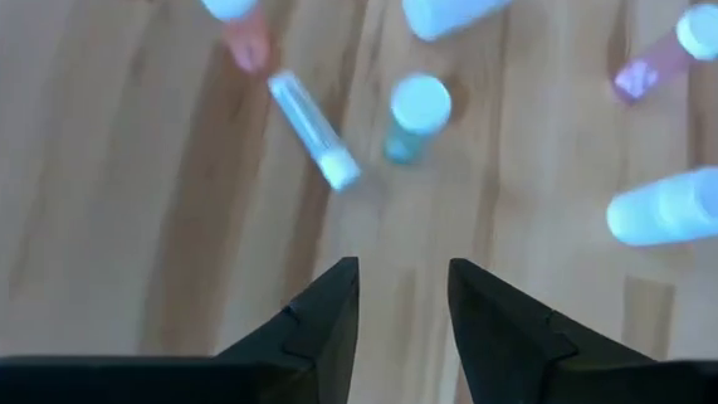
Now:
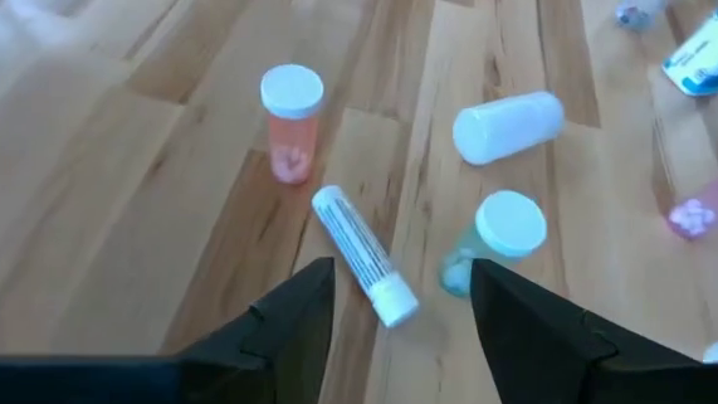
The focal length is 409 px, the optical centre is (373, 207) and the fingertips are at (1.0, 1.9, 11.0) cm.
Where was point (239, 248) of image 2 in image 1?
[215, 131]
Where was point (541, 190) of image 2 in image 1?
[490, 61]
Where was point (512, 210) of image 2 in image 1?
[422, 94]
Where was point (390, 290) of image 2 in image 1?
[336, 161]
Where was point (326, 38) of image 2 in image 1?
out of view
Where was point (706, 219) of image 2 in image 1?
[647, 81]
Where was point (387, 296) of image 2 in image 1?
[336, 167]
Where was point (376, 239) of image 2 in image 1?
[326, 120]
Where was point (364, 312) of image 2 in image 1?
[317, 177]
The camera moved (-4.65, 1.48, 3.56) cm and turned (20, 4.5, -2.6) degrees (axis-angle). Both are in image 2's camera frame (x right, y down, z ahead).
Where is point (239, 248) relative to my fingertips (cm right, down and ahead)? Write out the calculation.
Same point in image 1: (215, 131)
Lens distortion: small
Corrected for the turn = (215, 131) rotated by (-20, -4.5, 2.6) degrees = (178, 267)
Parallax in x = 178 - 239 = -61 px
Pixels from centre = 178 - 373 = -195 px
Depth = (focal length · move right - pixels from centre · move ahead) / parallax = (409 · (-4.65) - (-195) · 3.56) / (-61) = (-1901.85 - (-694.2)) / (-61) = -1207.65 / (-61) = 19.8 cm
Right of the camera = (x - centre x) · depth / focal length = (239 - 373) · 19.8 / 409 = -6.5 cm
Down from the camera = (y - centre y) · depth / focal length = (248 - 207) · 19.8 / 409 = 2.0 cm
From the fingertips = (right, down, depth) - fingertips = (-6.5, 2.0, 19.8) - (1.0, 1.9, 11.0) = (-7.5, 0.1, 8.8) cm
Is that point where the fingertips would close? no
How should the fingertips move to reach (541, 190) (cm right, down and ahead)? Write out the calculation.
Same point in image 1: (490, 61)
Lens distortion: small
Corrected for the turn = (490, 61) rotated by (-20, -4.5, 2.6) degrees = (453, 215)
Parallax in x = 453 - 541 = -88 px
Pixels from centre = 453 - 373 = 80 px
Depth = (focal length · move right - pixels from centre · move ahead) / parallax = (409 · (-4.65) - 80 · 3.56) / (-88) = (-1901.85 - 284.8) / (-88) = -2186.65 / (-88) = 24.8 cm
Right of the camera = (x - centre x) · depth / focal length = (541 - 373) · 24.8 / 409 = 10.2 cm
Down from the camera = (y - centre y) · depth / focal length = (190 - 207) · 24.8 / 409 = -1.0 cm
From the fingertips = (right, down, depth) - fingertips = (10.2, -1.0, 24.8) - (1.0, 1.9, 11.0) = (9.2, -2.9, 13.8) cm
Is that point where the fingertips would close? no
